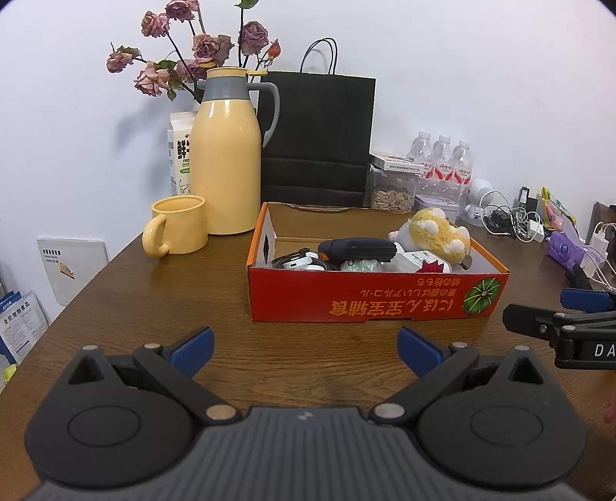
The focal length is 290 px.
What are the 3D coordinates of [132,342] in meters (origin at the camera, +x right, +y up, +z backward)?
(-0.189, -0.093, -0.262)

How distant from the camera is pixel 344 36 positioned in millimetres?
563

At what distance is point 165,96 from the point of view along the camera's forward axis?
0.628 meters

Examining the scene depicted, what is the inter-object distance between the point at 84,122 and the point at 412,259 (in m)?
0.985

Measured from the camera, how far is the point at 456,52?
560 mm

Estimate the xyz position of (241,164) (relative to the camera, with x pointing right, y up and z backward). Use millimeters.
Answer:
(-114, 165, -485)

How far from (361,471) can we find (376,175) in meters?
0.625

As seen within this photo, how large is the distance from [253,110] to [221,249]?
26.3cm

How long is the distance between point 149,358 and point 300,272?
0.687 feet

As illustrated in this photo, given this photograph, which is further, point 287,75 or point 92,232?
point 92,232

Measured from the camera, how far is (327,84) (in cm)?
54.0

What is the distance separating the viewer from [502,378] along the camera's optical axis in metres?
0.064

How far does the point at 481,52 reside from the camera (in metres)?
0.549

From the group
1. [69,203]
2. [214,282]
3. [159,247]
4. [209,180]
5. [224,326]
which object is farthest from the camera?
[69,203]

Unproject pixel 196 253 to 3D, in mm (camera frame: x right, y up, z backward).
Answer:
(-184, 6, -457)

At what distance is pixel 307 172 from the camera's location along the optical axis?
2.048ft

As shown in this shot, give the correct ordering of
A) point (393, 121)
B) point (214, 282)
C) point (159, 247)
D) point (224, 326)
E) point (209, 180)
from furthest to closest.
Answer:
point (393, 121) → point (209, 180) → point (159, 247) → point (214, 282) → point (224, 326)

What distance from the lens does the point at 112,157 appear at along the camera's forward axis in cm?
69.1

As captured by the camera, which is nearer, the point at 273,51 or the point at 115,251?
the point at 273,51

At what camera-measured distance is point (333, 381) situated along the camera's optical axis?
0.248m

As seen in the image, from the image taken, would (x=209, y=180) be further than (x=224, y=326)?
Yes

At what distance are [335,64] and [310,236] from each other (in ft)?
1.489

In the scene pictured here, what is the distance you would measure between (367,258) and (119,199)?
2.611ft
